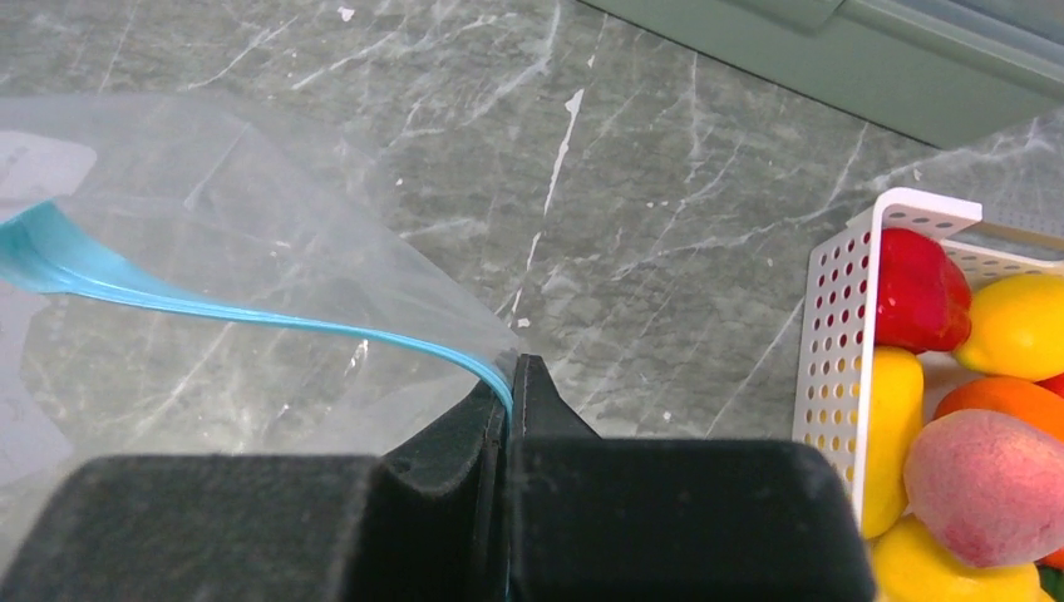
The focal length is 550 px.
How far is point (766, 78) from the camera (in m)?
0.403
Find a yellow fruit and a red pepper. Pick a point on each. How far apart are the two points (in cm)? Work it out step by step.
Yellow fruit: pixel (1014, 348), depth ~ 32.7 cm
Red pepper: pixel (925, 294), depth ~ 31.1 cm
Offset in the image plane ~ 7.3 cm
Depth offset = 32.7 - 31.1 = 1.6 cm
Distance = sqrt(offset in the image plane**2 + depth offset**2) = sqrt(7.3**2 + 1.6**2) = 7.5 cm
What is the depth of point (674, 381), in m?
0.359
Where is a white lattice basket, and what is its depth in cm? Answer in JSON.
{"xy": [832, 395], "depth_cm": 31.6}
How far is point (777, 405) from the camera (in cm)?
36.1
